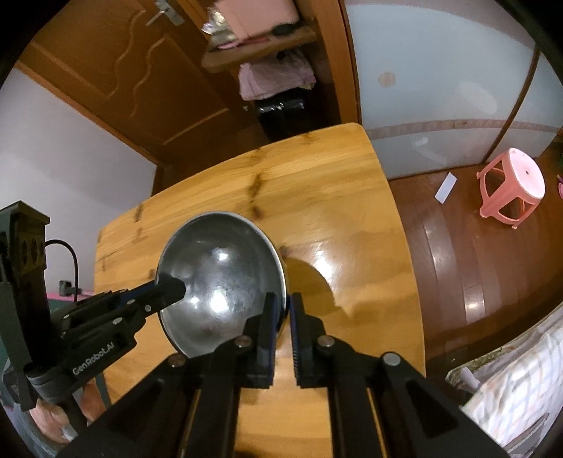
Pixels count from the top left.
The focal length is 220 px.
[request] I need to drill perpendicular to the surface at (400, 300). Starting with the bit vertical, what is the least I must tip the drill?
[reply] 0 degrees
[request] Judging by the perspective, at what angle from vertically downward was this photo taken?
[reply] 26 degrees
